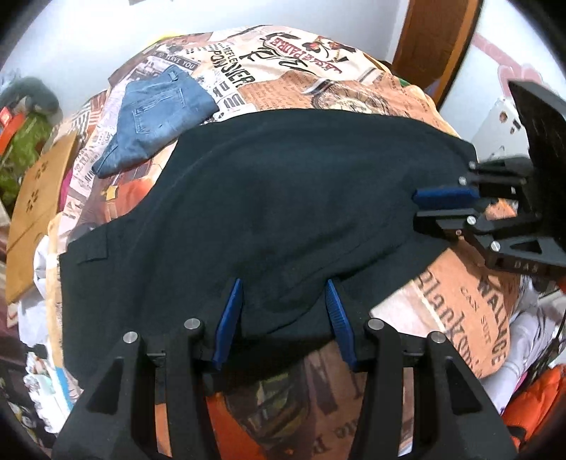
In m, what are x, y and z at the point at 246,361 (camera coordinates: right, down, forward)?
(-0.021, 0.073, 0.102)

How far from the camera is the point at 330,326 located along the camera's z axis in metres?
0.102

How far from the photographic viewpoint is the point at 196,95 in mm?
323

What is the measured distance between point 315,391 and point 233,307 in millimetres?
60

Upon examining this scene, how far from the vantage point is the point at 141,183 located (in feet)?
0.888

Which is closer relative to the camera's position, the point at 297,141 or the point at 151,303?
the point at 151,303

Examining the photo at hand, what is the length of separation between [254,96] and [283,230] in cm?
29.5

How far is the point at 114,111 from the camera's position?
369mm

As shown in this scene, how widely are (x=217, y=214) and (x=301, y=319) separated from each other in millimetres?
92

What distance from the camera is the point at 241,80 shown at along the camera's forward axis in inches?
13.29

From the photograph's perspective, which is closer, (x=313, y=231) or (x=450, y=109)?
(x=313, y=231)

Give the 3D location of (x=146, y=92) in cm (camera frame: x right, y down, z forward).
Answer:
(-31.5, -31.2, 35.3)

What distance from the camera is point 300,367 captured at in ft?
0.316

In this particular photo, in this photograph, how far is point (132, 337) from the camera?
0.061 m

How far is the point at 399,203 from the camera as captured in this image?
0.149 m

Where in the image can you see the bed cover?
(353, 88)

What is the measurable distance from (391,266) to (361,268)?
1.8cm

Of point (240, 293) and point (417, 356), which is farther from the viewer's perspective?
point (240, 293)
